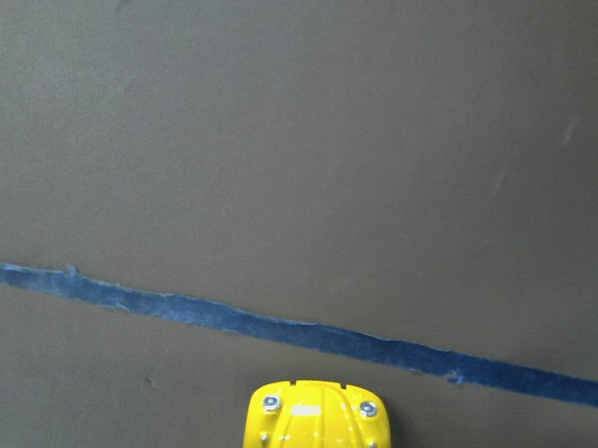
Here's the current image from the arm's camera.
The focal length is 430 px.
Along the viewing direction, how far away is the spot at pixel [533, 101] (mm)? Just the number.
163

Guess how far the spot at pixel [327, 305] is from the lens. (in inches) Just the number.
6.2

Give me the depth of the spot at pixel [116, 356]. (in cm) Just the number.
15.7

